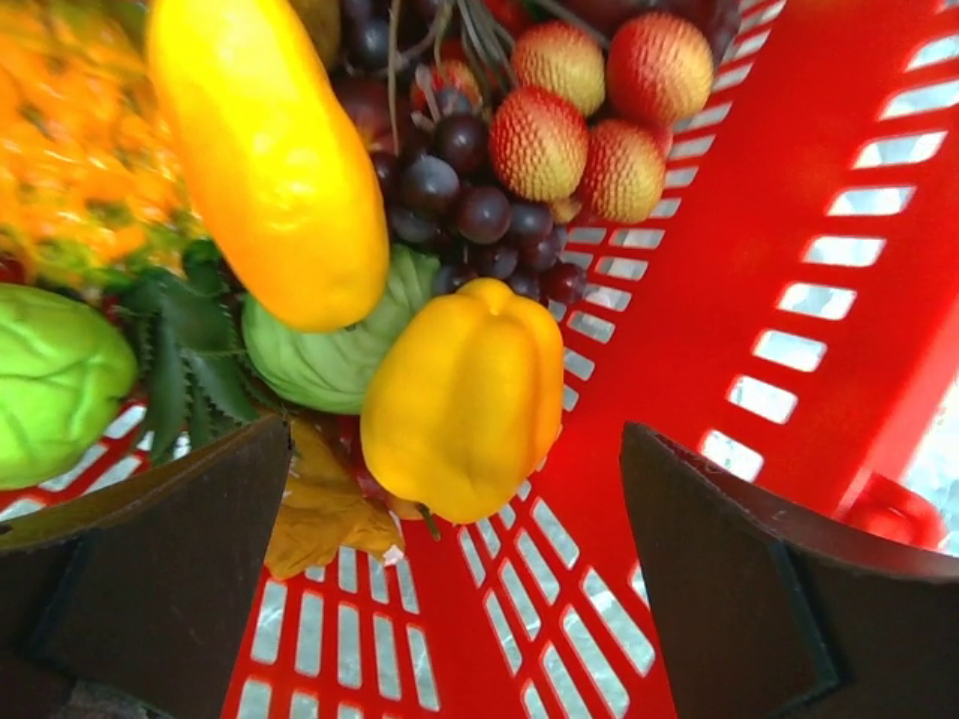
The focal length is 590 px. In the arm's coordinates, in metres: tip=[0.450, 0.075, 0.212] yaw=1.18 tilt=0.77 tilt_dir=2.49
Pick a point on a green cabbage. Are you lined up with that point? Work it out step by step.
Green cabbage: at (322, 360)
Where the gripper would land if lowered vertically: (421, 390)
Gap right in the image: about -0.034 m
Gap up in the image: about 0.006 m
Image right, in the arm's axes = (cos(yaw), sin(yaw)) = (cos(1.18), sin(1.18)) = (0.381, 0.925)
Image up, in the arm's axes = (-sin(yaw), cos(yaw)) = (-0.925, 0.381)
Move = gap right * image right + gap up * image up = -0.034 * (0.381, 0.925) + 0.006 * (-0.925, 0.381) = (-0.019, -0.029) m
Goal = tip + move = (0.450, 0.075) + (-0.019, -0.029) = (0.431, 0.046) m
Distance to move = sqrt((-0.019)^2 + (-0.029)^2) = 0.035 m
Lined up (within 0.02 m)? 0.035 >= 0.02, so no
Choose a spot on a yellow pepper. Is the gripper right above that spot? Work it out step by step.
Yellow pepper: at (465, 375)
Where the gripper would land if lowered vertically: (421, 390)
Gap right in the image: about 0.014 m
Gap up in the image: about 0.007 m
Image right, in the arm's axes = (cos(yaw), sin(yaw)) = (cos(1.18), sin(1.18)) = (0.381, 0.925)
Image up, in the arm's axes = (-sin(yaw), cos(yaw)) = (-0.925, 0.381)
Move = gap right * image right + gap up * image up = 0.014 * (0.381, 0.925) + 0.007 * (-0.925, 0.381) = (-0.001, 0.016) m
Goal = tip + move = (0.450, 0.075) + (-0.001, 0.016) = (0.449, 0.091) m
Distance to move = sqrt((-0.001)^2 + 0.016^2) = 0.016 m
Lined up (within 0.02 m)? 0.016 < 0.02, so yes
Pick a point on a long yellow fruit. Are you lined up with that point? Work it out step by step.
Long yellow fruit: at (270, 150)
Where the gripper would land if lowered vertically: (421, 390)
Gap right in the image: about -0.046 m
Gap up in the image: about 0.076 m
Image right, in the arm's axes = (cos(yaw), sin(yaw)) = (cos(1.18), sin(1.18)) = (0.381, 0.925)
Image up, in the arm's axes = (-sin(yaw), cos(yaw)) = (-0.925, 0.381)
Move = gap right * image right + gap up * image up = -0.046 * (0.381, 0.925) + 0.076 * (-0.925, 0.381) = (-0.088, -0.014) m
Goal = tip + move = (0.450, 0.075) + (-0.088, -0.014) = (0.362, 0.061) m
Distance to move = sqrt((-0.088)^2 + (-0.014)^2) = 0.089 m
Lined up (within 0.02 m)? 0.089 >= 0.02, so no
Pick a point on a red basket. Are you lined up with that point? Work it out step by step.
Red basket: at (779, 300)
Where the gripper would land if lowered vertically: (421, 390)
Gap right in the image: about 0.102 m
Gap up in the image: about 0.034 m
Image right, in the arm's axes = (cos(yaw), sin(yaw)) = (cos(1.18), sin(1.18)) = (0.381, 0.925)
Image up, in the arm's axes = (-sin(yaw), cos(yaw)) = (-0.925, 0.381)
Move = gap right * image right + gap up * image up = 0.102 * (0.381, 0.925) + 0.034 * (-0.925, 0.381) = (0.007, 0.107) m
Goal = tip + move = (0.450, 0.075) + (0.007, 0.107) = (0.457, 0.182) m
Distance to move = sqrt(0.007^2 + 0.107^2) = 0.107 m
Lined up (within 0.02 m)? 0.107 >= 0.02, so no
